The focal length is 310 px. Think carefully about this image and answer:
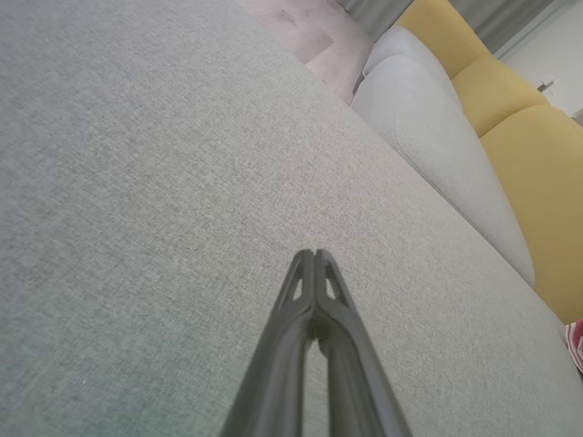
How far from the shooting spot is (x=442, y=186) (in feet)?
2.068

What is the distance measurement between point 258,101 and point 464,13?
12.225ft

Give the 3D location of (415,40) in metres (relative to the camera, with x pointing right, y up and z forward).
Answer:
(0.870, 1.249, 2.165)

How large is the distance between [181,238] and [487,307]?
30.5 centimetres

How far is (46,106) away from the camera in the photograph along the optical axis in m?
0.152

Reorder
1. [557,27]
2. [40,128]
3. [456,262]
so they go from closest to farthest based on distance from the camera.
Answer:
1. [40,128]
2. [456,262]
3. [557,27]

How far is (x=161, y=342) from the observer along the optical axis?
0.129 meters

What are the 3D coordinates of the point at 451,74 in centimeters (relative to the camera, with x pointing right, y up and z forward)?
(129.3, 116.5, 247.1)

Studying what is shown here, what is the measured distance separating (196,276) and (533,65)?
303.3 cm

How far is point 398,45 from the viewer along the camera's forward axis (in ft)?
5.493

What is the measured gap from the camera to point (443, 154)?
2.241 feet

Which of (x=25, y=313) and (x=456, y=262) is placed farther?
(x=456, y=262)

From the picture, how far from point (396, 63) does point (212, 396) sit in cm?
141.4

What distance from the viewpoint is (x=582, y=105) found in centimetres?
152.5

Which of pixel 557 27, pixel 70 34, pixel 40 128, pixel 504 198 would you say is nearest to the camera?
pixel 40 128

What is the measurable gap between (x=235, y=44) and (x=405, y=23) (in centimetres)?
271.2

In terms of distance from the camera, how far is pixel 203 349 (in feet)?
0.445

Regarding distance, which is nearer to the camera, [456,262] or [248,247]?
[248,247]

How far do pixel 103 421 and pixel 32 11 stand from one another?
0.216 metres

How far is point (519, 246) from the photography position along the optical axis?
2.364 ft

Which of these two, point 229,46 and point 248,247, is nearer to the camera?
point 248,247

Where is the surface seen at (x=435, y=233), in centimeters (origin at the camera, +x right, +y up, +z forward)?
(15.4, -1.6, 32.3)

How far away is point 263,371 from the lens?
61 mm
